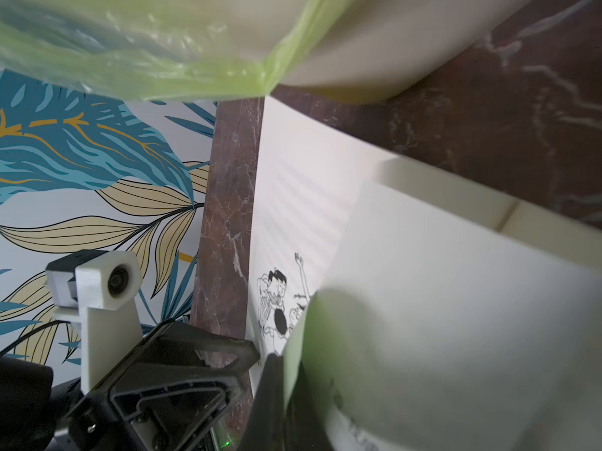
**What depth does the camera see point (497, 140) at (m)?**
about 0.114 m

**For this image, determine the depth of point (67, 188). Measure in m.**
about 0.438 m

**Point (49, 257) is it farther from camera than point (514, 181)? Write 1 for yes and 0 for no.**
1

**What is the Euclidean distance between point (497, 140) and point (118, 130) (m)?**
about 0.573 m

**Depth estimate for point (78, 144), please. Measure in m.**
about 0.432 m

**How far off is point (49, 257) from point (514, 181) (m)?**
about 0.665 m

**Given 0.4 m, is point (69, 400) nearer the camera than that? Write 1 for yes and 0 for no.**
1

